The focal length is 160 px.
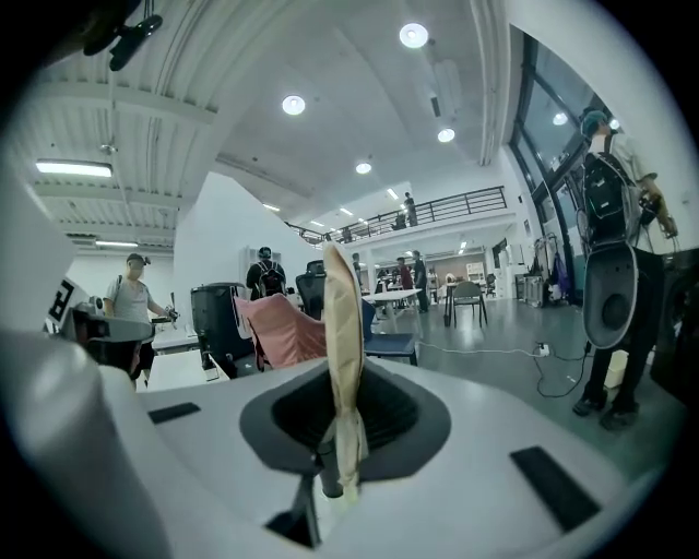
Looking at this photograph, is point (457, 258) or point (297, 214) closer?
point (457, 258)

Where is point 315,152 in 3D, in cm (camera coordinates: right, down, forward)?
(-118.2, -437.8, 492.5)

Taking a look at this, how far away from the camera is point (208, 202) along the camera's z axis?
2458 millimetres

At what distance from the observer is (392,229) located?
6114mm

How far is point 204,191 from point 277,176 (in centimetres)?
423.0

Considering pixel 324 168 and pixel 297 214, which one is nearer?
pixel 324 168

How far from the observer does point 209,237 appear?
2.428 metres

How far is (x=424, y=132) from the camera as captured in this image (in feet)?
13.083

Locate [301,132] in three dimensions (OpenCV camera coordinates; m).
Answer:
(-1.462, -4.515, 4.079)

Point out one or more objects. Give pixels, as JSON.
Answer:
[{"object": "wrapped toothbrush", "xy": [341, 326]}]

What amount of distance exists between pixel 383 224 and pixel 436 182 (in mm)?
2558

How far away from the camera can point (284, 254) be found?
4104mm

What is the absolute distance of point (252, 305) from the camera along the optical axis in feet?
3.323

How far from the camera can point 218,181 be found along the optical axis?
272.6 centimetres

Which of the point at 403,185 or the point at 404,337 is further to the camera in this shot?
the point at 403,185

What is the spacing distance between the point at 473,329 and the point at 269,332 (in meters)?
2.809

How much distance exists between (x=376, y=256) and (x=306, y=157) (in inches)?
185.18

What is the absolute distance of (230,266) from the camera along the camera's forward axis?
2839mm
